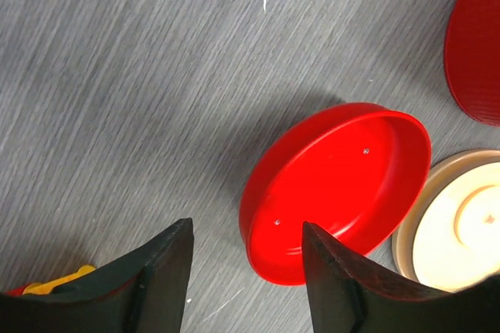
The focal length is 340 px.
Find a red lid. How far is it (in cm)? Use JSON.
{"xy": [341, 181], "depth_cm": 19.6}
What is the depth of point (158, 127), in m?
0.18
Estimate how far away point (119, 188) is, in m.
0.19
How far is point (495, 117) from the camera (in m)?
0.19
